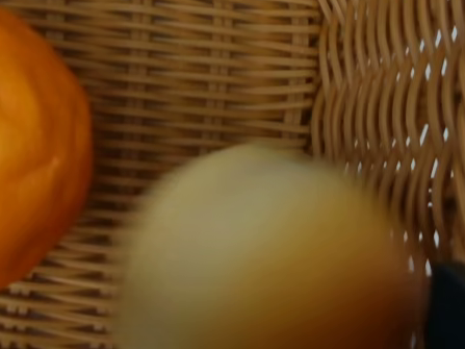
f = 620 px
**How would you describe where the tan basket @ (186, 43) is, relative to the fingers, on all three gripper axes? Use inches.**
left: 0.0 inches, then up: 1.0 inches, then forward: 4.1 inches

